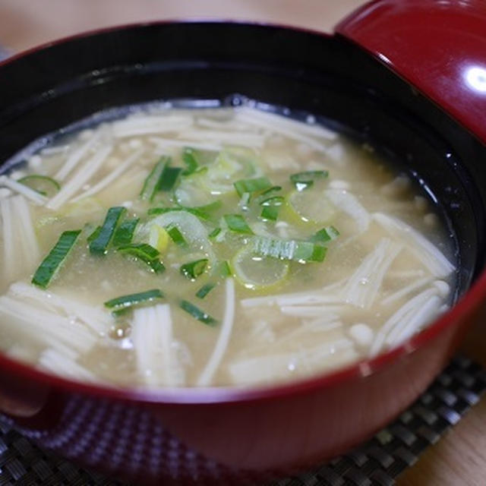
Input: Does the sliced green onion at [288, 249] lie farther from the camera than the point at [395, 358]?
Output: Yes
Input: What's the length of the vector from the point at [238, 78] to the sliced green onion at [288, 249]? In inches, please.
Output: Approximately 2.9 in
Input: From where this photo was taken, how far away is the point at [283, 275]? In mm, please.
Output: Approximately 265 mm
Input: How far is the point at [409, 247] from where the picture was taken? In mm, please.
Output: Approximately 280 mm
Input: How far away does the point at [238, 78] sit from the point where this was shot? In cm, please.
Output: Approximately 32.5 cm
